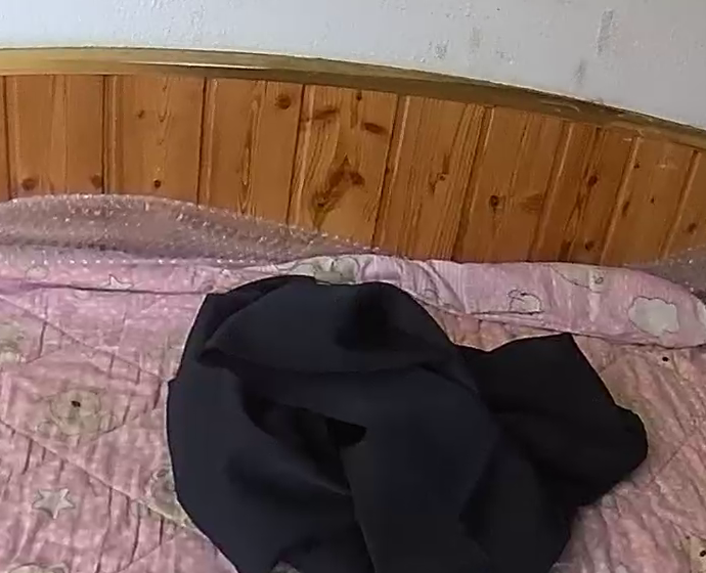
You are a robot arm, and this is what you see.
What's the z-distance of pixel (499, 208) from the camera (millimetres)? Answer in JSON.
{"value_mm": 799}
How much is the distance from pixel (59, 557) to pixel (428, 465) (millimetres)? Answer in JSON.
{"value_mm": 240}
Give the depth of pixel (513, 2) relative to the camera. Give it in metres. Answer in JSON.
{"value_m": 0.694}
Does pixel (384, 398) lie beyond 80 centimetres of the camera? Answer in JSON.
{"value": false}
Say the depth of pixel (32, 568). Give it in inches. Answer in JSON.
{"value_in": 16.4}
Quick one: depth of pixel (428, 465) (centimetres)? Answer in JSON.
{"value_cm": 46.2}
